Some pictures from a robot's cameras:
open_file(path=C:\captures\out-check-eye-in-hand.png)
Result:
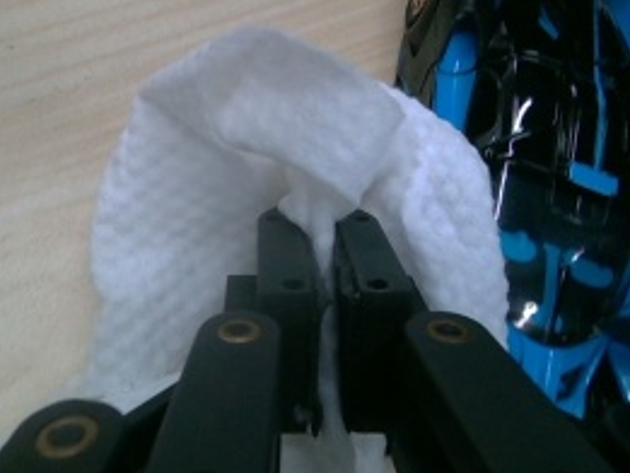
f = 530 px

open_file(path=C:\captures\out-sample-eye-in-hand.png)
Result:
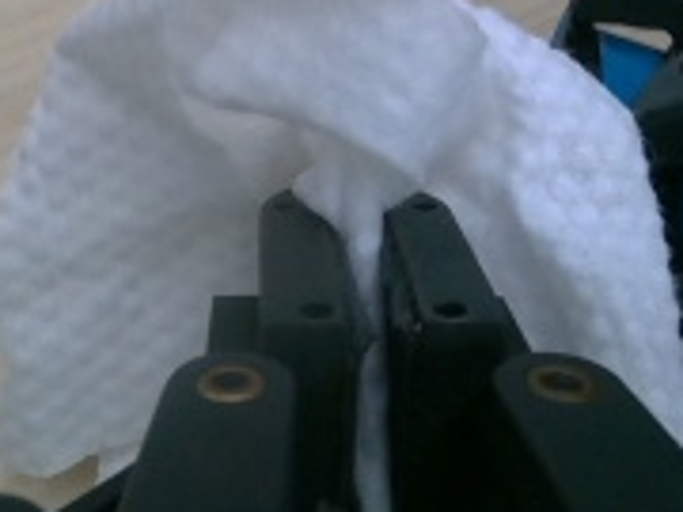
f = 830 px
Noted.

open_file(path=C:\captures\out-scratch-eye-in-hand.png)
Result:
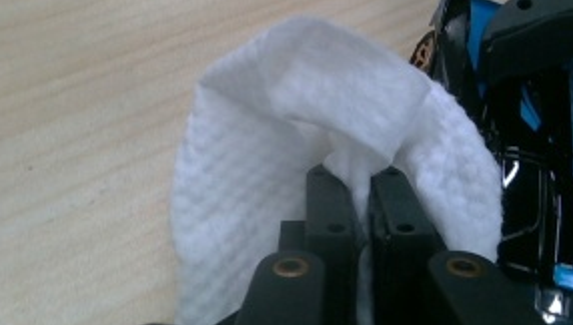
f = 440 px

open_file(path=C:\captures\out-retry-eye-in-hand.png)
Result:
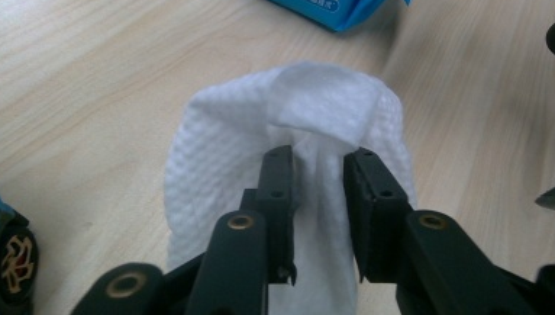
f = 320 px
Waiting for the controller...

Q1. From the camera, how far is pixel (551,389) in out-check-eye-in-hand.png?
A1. 4.2 inches

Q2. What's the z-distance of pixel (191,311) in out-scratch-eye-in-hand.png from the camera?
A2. 3.6 inches

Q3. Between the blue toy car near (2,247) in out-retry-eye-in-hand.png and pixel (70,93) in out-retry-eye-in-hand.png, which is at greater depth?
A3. pixel (70,93) in out-retry-eye-in-hand.png

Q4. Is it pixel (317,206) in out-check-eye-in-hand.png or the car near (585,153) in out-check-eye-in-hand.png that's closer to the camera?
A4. pixel (317,206) in out-check-eye-in-hand.png

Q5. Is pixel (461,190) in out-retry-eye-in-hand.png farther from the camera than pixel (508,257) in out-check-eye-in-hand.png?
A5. yes

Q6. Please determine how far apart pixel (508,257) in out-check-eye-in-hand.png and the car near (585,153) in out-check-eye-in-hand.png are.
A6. 1.1 inches

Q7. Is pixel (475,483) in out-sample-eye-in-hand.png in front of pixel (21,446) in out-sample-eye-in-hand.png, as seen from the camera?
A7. yes

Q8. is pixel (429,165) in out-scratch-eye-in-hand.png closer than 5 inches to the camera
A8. yes

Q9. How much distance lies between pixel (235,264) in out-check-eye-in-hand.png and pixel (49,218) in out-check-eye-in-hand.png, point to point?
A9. 1.7 inches

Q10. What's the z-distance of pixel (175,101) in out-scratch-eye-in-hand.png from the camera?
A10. 4.7 inches

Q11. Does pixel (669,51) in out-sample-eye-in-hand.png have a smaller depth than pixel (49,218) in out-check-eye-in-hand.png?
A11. no

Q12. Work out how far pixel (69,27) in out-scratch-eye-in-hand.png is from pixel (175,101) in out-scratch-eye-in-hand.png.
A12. 1.4 inches

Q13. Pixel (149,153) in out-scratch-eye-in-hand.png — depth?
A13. 4.5 inches

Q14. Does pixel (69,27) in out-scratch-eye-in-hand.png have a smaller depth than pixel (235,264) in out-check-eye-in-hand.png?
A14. no

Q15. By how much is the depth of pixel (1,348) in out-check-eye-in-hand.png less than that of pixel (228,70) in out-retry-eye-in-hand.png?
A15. 2.5 inches

